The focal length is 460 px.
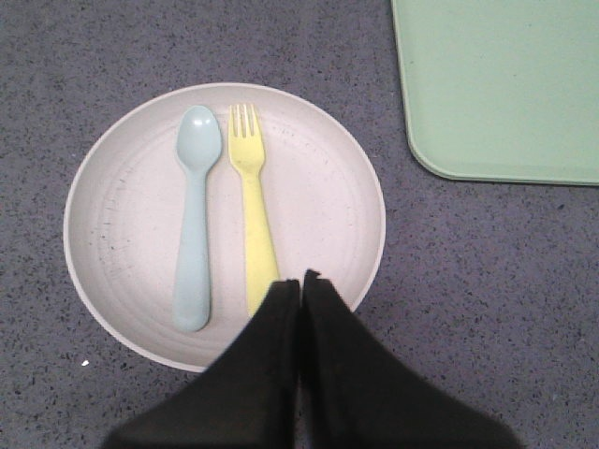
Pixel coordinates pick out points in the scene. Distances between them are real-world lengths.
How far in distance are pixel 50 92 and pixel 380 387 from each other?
35.8 centimetres

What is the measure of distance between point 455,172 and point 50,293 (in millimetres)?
283

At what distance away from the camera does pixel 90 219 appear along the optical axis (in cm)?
29.3

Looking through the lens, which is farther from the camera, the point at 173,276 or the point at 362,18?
the point at 362,18

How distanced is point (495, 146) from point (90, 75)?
0.318 meters

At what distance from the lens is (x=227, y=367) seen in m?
0.077

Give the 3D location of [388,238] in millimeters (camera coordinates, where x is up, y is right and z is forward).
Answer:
(-25, 62, 323)

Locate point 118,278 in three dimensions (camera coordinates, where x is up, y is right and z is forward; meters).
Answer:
(-0.046, -0.113, 0.287)

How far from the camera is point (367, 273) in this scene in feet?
0.931

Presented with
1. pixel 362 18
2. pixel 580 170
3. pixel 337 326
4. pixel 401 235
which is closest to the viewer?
pixel 337 326

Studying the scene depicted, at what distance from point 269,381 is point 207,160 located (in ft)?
0.879

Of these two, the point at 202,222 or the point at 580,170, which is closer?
the point at 202,222

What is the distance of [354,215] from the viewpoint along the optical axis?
1.044ft

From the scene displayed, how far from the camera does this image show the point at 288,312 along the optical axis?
101 millimetres

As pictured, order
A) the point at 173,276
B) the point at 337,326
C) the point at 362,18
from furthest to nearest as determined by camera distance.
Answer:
the point at 362,18, the point at 173,276, the point at 337,326

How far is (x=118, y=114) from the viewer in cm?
34.6

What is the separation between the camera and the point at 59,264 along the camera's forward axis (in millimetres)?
294

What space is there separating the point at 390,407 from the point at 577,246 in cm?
32.5

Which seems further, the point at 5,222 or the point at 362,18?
the point at 362,18

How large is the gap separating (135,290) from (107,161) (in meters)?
0.089

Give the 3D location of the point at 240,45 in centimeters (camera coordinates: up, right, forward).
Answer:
(13.2, -5.0, 38.5)

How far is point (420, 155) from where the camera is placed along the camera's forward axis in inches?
13.32

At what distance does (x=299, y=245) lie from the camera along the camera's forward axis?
0.313 m
